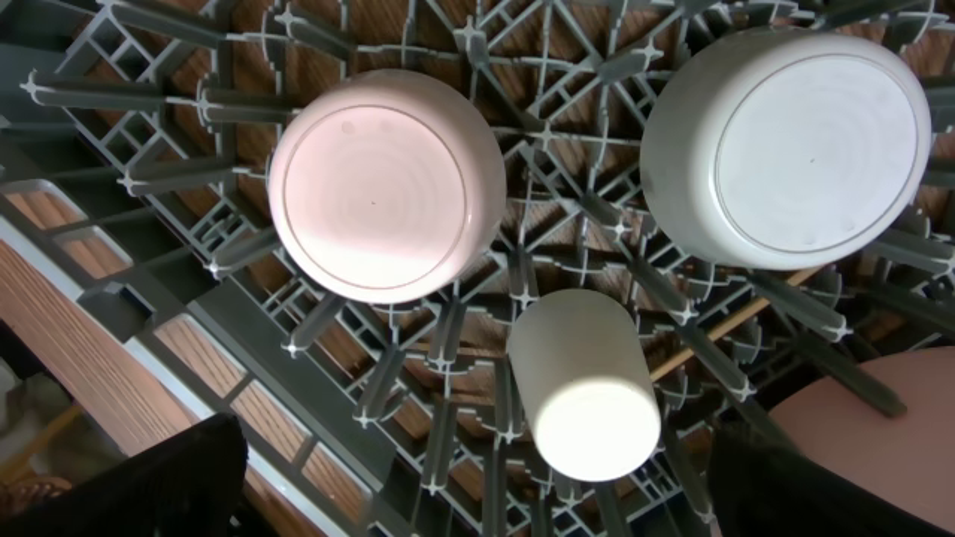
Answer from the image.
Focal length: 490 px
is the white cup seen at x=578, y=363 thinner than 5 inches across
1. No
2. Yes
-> 2.
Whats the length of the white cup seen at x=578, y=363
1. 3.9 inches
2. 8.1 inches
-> 1.
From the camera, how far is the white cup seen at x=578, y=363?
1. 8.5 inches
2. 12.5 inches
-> 1.
